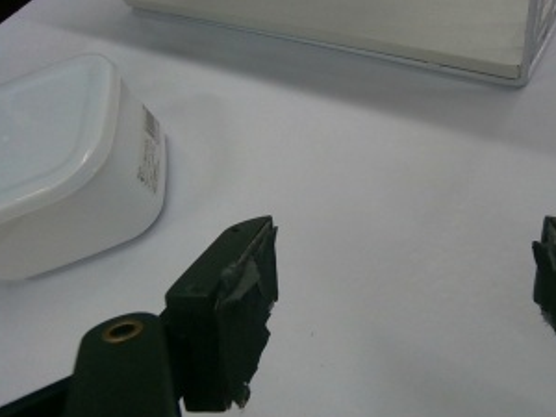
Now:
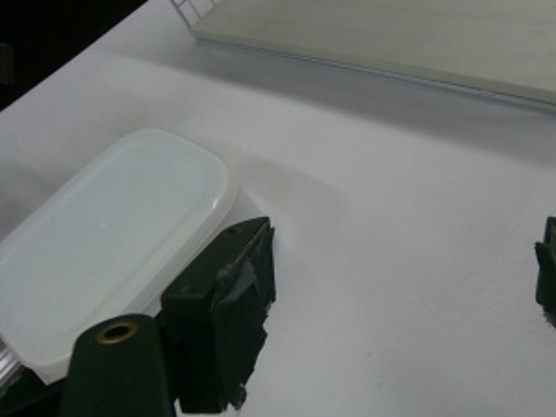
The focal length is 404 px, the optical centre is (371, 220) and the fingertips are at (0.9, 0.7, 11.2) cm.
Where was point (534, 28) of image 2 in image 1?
out of view
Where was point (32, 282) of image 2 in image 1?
out of view
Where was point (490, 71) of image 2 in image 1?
[435, 42]
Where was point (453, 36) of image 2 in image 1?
[399, 6]
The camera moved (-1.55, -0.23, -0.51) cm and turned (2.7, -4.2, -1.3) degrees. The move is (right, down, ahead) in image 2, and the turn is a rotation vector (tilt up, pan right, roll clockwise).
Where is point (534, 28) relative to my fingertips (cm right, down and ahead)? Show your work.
Same point in image 1: out of view, so can't triangulate
Depth by eye ~ 27.6 cm
Right of the camera = (x - centre x) * depth / focal length = (534 - 371) * 27.6 / 404 = 11.1 cm
Down from the camera = (y - centre y) * depth / focal length = (28 - 220) * 27.6 / 404 = -13.1 cm
Offset = (right, down, depth) - fingertips = (11.1, -13.1, 27.6) - (0.9, 0.7, 11.2) = (10.2, -13.8, 16.4) cm
Between the fingers? no
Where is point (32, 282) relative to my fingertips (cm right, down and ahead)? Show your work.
Same point in image 1: out of view, so can't triangulate
Depth by eye ~ 19.8 cm
Right of the camera ~ -16.8 cm
Down from the camera ~ 3.1 cm
Offset = (right, down, depth) - fingertips = (-16.8, 3.1, 19.8) - (0.9, 0.7, 11.2) = (-17.7, 2.4, 8.6) cm
Between the fingers? no
